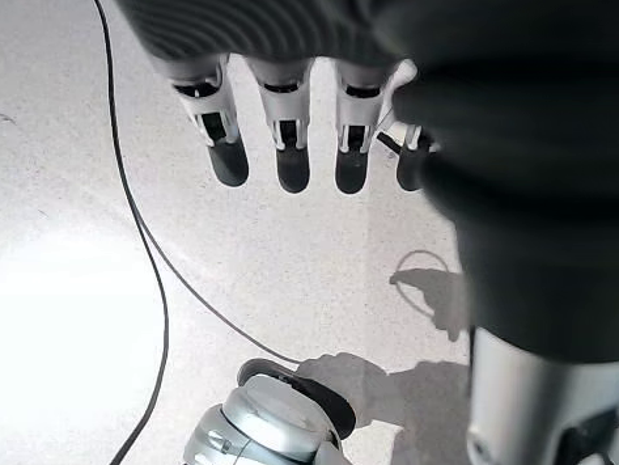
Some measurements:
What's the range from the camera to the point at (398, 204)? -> 69.5 centimeters
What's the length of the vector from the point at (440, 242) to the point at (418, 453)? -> 34.4 centimeters
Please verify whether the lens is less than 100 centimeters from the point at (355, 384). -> yes
